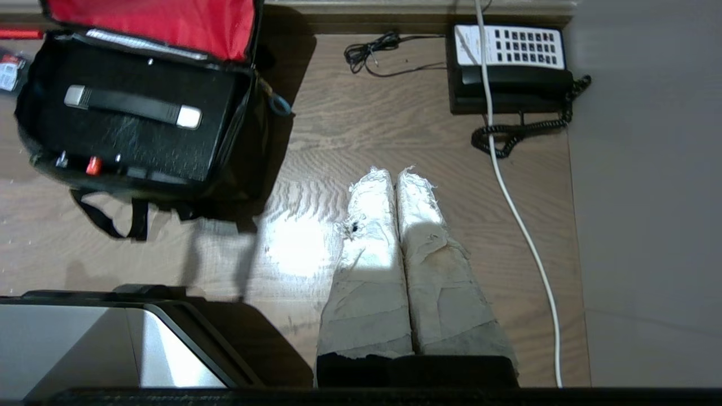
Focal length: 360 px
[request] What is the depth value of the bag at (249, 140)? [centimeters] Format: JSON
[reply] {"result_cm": 55}
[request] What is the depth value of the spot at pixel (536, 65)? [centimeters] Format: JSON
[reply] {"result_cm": 65}
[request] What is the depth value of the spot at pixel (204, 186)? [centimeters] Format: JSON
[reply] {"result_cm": 50}
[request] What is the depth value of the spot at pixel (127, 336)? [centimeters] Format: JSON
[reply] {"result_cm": 38}
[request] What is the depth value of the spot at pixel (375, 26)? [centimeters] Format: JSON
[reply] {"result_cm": 69}
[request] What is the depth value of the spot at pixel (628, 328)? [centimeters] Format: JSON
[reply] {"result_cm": 53}
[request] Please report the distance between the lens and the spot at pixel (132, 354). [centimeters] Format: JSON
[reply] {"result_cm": 38}
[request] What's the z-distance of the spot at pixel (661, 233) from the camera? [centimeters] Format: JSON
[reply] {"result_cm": 47}
